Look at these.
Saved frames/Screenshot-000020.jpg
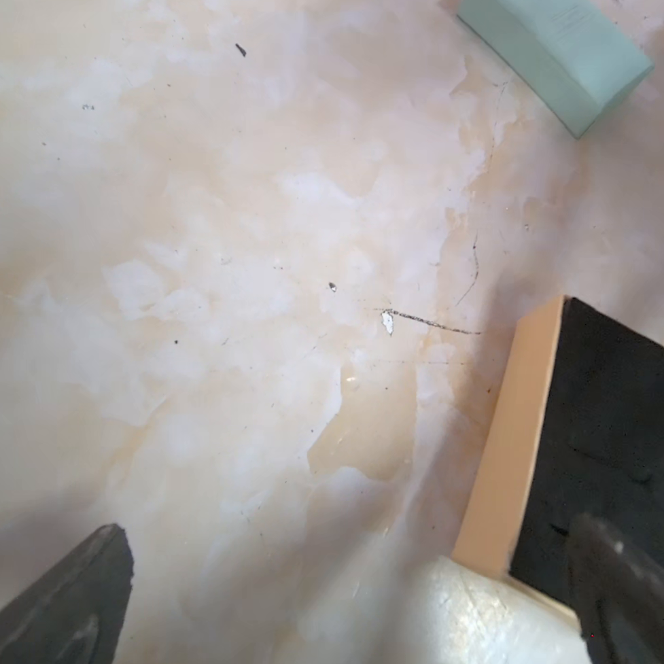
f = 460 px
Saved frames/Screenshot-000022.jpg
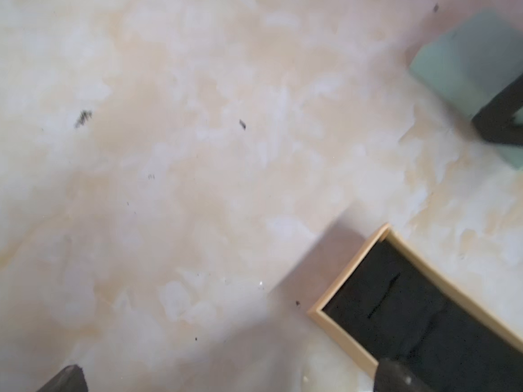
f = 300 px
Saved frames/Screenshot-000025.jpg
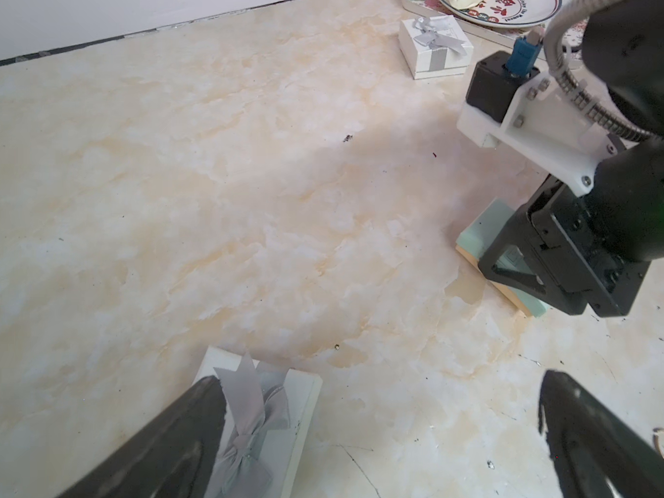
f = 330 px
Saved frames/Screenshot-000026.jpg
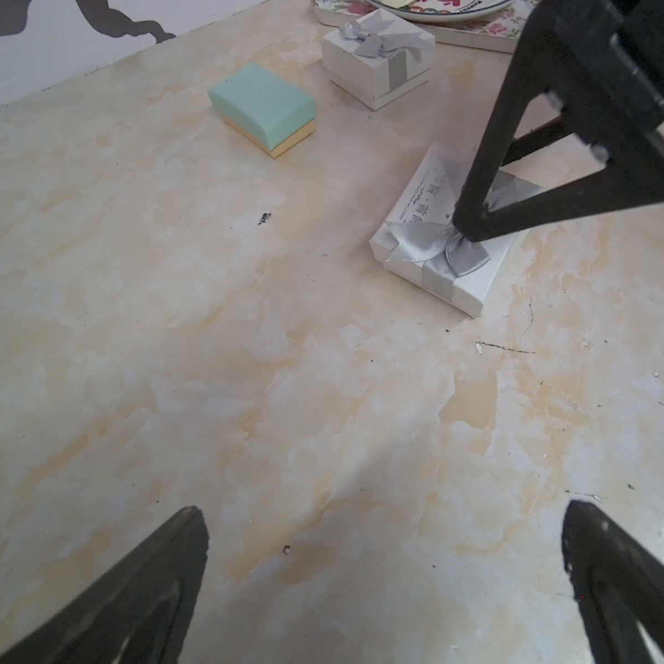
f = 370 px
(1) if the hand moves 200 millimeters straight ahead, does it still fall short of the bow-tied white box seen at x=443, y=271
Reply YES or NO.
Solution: NO
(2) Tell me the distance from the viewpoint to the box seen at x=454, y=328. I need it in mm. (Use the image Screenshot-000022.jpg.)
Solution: 123 millimeters
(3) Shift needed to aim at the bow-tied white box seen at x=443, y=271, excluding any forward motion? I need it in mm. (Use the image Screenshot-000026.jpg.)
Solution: right: 34 millimeters and up: 16 millimeters
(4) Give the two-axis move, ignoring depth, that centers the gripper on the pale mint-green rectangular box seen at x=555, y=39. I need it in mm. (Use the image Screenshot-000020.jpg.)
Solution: right: 92 millimeters and up: 90 millimeters
